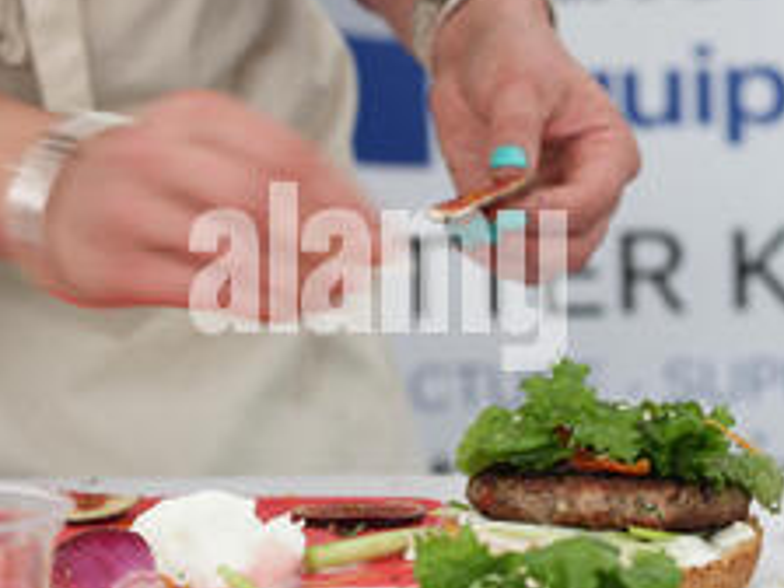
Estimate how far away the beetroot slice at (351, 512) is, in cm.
183.6
